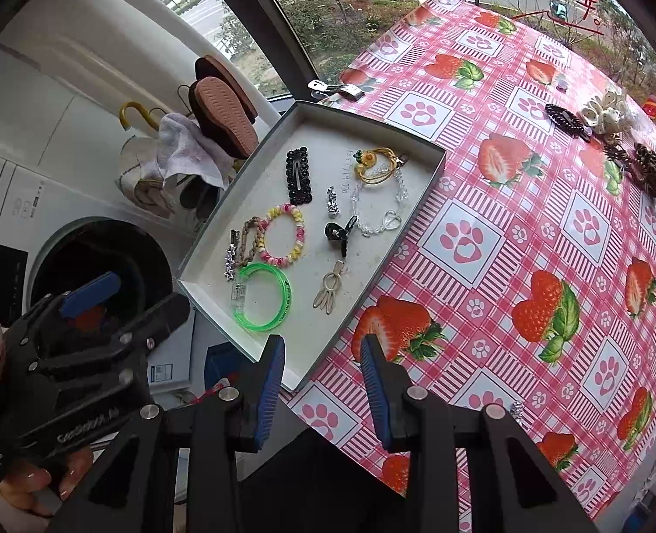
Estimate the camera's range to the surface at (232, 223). 34.1 centimetres
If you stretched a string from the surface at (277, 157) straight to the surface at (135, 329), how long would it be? 30.1 centimetres
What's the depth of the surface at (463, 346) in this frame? 23.4 centimetres
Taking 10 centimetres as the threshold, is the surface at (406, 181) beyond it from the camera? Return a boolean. true
